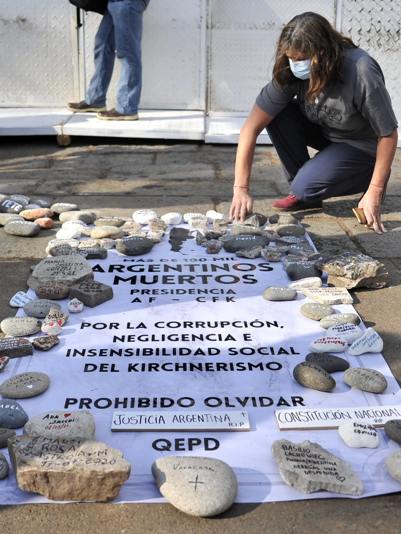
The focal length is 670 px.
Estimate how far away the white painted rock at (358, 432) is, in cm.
157.8
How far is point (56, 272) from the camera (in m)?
2.582
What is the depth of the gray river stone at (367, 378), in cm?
183.2
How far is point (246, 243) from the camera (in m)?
2.971
